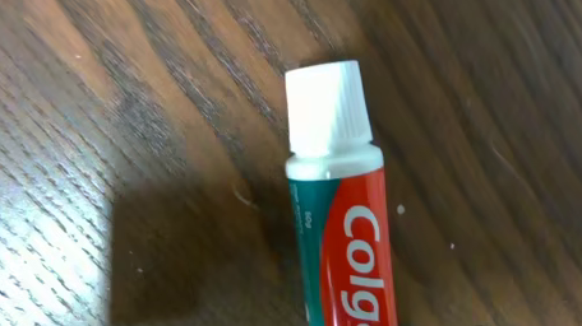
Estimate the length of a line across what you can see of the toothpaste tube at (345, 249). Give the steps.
Real span ≈ 2.0 cm
Opposite edges: (300, 254), (389, 245)
Span in pixels = √((389 - 300)² + (254 - 245)²) = 89 px
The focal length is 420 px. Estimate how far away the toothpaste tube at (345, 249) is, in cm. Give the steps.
Depth = focal length × real span / span in pixels = 420 × 2.0 / 89 = 9.4 cm
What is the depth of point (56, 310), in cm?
10.8
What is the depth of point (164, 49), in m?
0.100
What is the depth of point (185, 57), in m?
0.101
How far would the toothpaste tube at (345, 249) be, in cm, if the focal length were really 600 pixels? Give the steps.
Depth = focal length × real span / span in pixels = 600 × 2.0 / 89 = 13.5 cm
